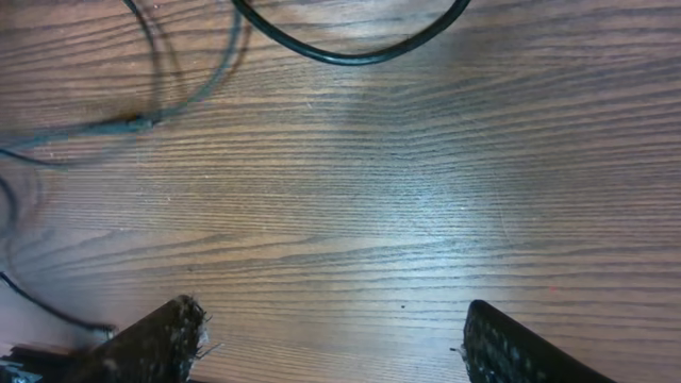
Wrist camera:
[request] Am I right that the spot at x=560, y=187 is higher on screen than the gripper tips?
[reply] yes
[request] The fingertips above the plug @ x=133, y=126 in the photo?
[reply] no
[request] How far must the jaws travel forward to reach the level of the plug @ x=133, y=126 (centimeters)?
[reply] ~14.5 centimeters
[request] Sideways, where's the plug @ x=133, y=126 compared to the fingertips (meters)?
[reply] left: 0.132 meters
